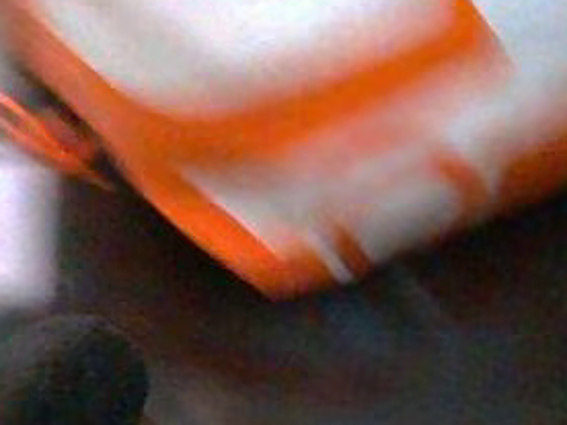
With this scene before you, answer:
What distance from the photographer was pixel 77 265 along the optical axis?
35.0 cm

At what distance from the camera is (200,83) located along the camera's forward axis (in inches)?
10.44

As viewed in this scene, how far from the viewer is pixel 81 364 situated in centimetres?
8.7

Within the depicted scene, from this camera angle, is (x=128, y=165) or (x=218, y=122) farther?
(x=128, y=165)

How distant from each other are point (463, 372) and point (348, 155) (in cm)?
9.3

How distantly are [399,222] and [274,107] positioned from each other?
0.07 meters

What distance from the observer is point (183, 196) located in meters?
0.31

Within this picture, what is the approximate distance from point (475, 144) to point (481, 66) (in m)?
0.03

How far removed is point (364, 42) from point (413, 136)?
0.04 m

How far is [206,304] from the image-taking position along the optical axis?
1.090 ft

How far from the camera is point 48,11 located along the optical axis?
0.934 feet

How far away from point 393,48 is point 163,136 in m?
0.08

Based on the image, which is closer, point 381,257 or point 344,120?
point 344,120

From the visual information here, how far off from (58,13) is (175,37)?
50 mm

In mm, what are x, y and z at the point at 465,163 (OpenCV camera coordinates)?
(65, -17, 298)

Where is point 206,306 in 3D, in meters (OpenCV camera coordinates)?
(-0.031, 0.038, 0.331)

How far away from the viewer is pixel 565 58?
279 millimetres

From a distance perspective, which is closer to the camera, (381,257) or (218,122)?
(218,122)

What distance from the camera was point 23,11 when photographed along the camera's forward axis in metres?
0.30

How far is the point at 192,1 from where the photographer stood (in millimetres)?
245

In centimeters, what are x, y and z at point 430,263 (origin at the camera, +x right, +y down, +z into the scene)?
(5.9, 2.1, 33.5)
